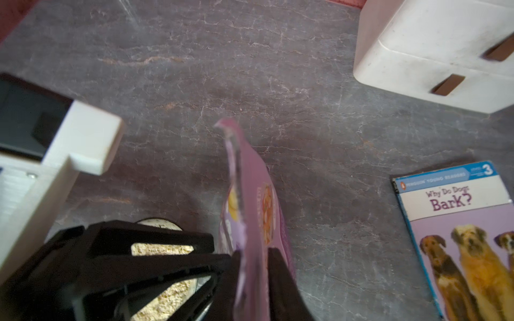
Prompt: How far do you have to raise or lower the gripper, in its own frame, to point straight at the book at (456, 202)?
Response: down by 96 millimeters

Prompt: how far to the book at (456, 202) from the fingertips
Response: 365 millimeters

